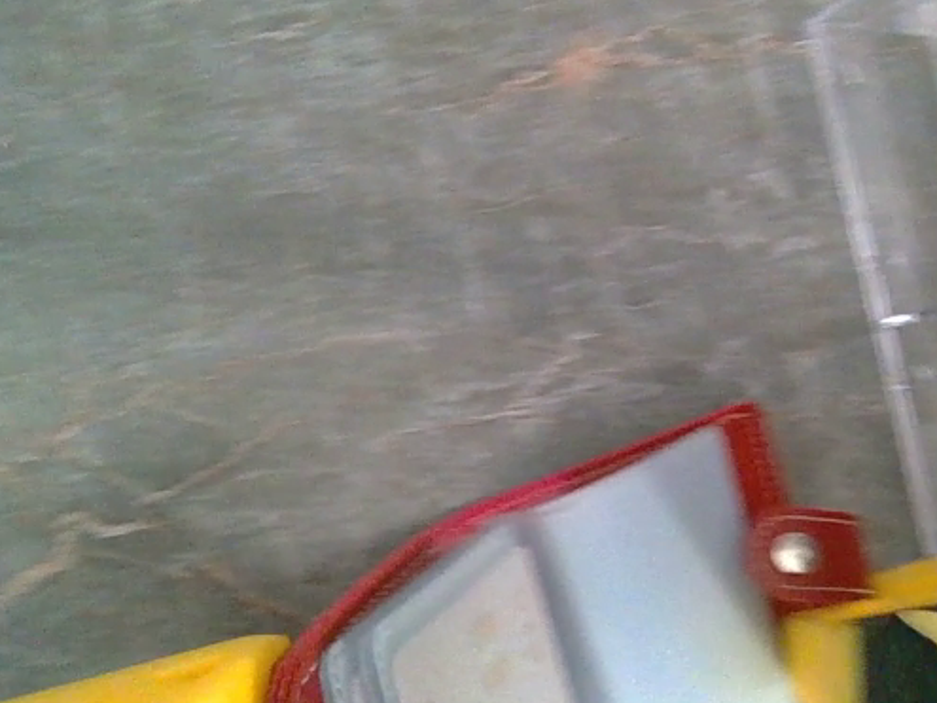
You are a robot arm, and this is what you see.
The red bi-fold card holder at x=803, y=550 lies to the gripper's right.
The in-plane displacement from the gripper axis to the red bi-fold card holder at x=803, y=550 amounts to 5.2 centimetres right and 4.3 centimetres down.
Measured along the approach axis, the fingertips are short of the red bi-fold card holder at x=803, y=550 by 7.3 centimetres.
